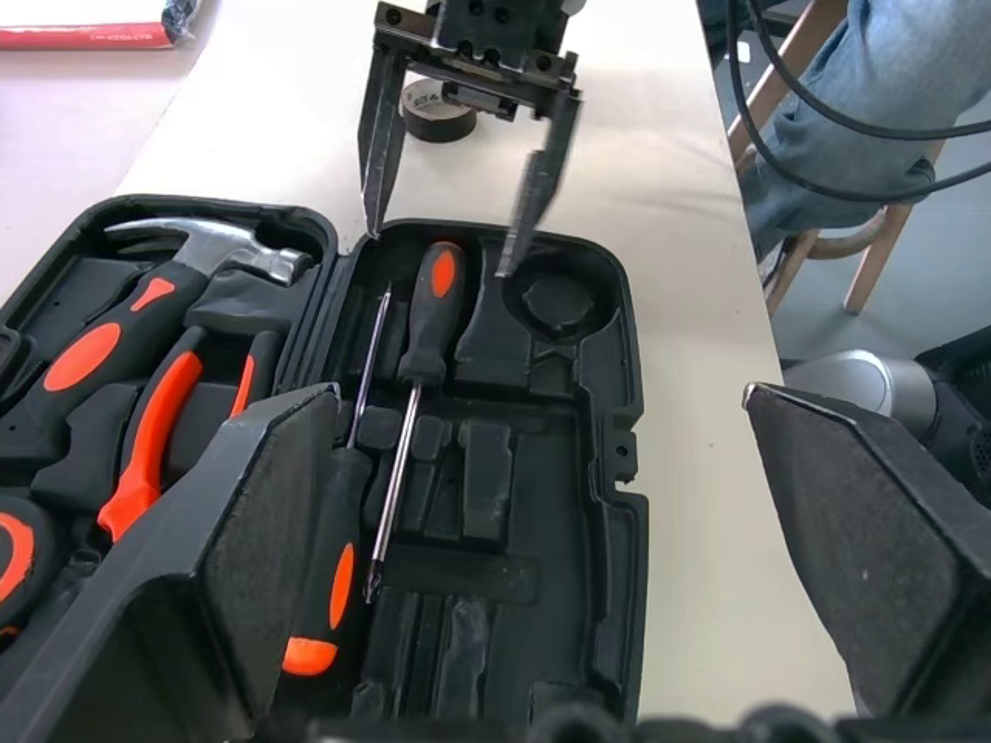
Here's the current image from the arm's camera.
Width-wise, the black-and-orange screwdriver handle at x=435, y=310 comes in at 22 millimeters.
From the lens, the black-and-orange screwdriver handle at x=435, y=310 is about 277 millimeters away.
